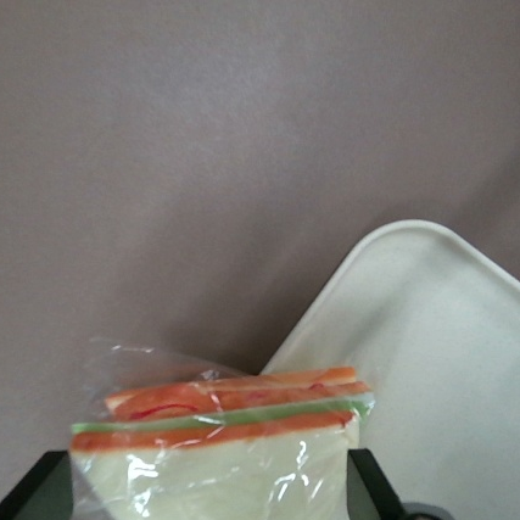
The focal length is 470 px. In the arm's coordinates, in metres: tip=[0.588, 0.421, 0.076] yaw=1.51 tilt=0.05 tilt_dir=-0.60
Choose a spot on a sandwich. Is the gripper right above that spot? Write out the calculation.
Sandwich: pixel (227, 499)
Where the gripper would land: (216, 436)
Error right in the picture ≈ 0.003 m
Error up in the picture ≈ -0.026 m
Picture right, in the arm's axes = (cos(yaw), sin(yaw)) = (cos(1.51), sin(1.51)) = (0.061, 0.998)
Picture up, in the arm's axes = (-sin(yaw), cos(yaw)) = (-0.998, 0.061)
Move = error right * picture right + error up * picture up = 0.003 * (0.061, 0.998) + (-0.026) * (-0.998, 0.061) = (0.026, 0.001) m
Target = tip + move = (0.588, 0.421) + (0.026, 0.001) = (0.614, 0.422) m
Length of the move = sqrt(0.026^2 + 0.001^2) = 0.026 m
Lined up (within 0.02 m)? 0.026 >= 0.02, so no
